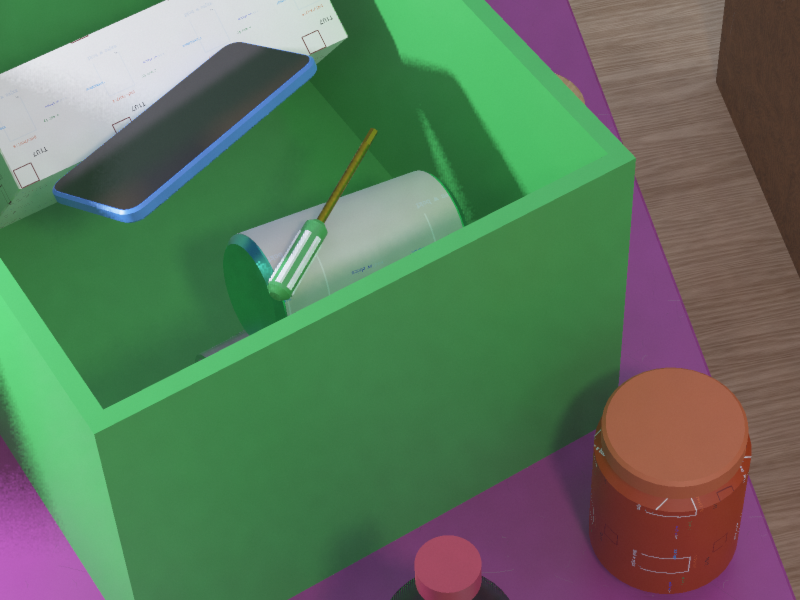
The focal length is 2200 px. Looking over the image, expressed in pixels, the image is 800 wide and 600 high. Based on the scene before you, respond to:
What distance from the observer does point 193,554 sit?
3.625 feet

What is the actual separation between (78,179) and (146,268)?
18.2 cm

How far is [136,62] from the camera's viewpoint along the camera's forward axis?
3.988 feet

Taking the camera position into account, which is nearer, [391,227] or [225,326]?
[391,227]

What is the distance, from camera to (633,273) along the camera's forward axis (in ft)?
4.336

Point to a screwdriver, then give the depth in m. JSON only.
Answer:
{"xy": [311, 236], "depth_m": 1.143}

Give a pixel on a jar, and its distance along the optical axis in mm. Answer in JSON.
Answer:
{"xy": [669, 480], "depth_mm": 1102}

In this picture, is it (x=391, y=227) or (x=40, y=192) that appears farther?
(x=40, y=192)

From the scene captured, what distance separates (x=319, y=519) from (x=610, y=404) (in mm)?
163

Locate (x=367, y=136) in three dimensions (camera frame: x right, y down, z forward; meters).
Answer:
(-0.017, -0.087, 1.179)

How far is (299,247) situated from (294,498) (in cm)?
12.9

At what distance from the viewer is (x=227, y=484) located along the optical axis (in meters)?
1.079

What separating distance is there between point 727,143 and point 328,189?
1068mm

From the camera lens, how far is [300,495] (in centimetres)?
112.3

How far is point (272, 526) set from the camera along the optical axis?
3.703 ft

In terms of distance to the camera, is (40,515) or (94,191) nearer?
(94,191)

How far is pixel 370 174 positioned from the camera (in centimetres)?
137.4

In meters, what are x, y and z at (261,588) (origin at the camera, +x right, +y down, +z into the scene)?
(-0.073, 0.153, 1.165)

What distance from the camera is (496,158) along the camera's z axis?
1.212m
